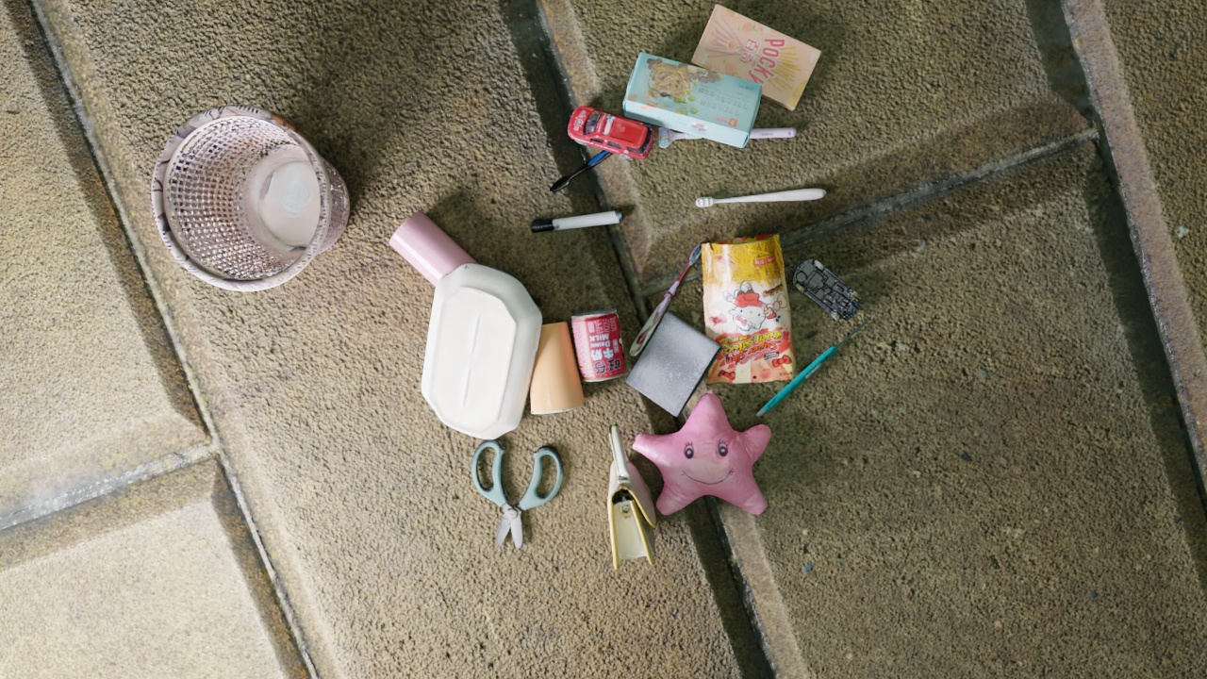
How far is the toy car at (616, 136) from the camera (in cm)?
118.1
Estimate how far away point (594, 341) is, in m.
1.180
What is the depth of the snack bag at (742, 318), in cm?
120.6
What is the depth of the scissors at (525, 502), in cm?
127.0
